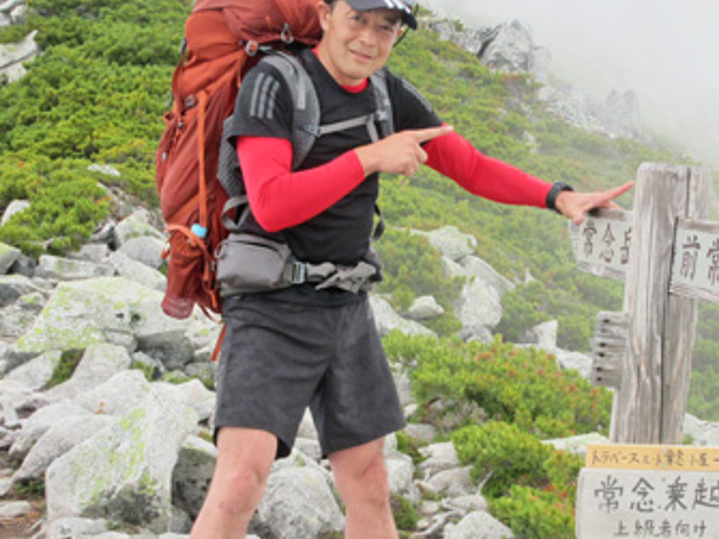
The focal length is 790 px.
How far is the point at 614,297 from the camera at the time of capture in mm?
14280

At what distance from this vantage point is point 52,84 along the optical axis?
17.6 m

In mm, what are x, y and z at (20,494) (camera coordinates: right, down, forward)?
(-2351, 1593, 5910)

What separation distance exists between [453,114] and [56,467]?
1652cm

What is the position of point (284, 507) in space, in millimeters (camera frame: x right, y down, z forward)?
(-502, 1640, 5500)

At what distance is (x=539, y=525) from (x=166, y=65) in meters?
15.5

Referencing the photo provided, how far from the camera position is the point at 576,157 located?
2122 cm

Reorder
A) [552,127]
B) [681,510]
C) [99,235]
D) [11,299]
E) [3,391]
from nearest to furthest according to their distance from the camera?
[681,510] → [3,391] → [11,299] → [99,235] → [552,127]

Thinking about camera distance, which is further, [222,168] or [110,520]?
[110,520]

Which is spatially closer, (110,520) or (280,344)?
(280,344)

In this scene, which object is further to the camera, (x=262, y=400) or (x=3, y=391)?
(x=3, y=391)

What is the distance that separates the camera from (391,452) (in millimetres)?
7012

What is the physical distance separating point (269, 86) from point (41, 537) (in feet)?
11.7

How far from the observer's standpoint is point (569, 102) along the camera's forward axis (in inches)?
1087

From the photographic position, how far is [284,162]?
9.41ft

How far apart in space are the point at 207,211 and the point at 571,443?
4853mm

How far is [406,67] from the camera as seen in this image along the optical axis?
2310 cm

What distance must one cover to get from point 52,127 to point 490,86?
1343 centimetres

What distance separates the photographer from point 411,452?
23.9 ft

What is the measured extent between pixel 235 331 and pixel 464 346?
6.25 m

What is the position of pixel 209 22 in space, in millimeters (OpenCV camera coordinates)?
(-583, -982, 3309)

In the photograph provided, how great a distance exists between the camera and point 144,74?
17372 millimetres

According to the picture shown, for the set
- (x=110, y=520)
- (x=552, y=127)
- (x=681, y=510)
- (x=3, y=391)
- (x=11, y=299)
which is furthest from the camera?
(x=552, y=127)
